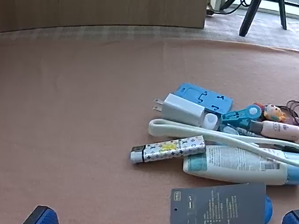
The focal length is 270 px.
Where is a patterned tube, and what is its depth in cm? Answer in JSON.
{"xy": [169, 149], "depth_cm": 30.1}
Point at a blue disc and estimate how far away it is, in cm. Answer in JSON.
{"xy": [268, 210], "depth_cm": 26.6}
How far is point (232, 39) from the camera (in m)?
0.509
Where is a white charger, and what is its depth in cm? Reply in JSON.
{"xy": [185, 109], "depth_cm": 33.1}
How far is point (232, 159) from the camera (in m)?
0.294
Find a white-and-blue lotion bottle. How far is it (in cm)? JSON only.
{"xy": [246, 165], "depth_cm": 29.0}
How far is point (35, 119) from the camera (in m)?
0.337
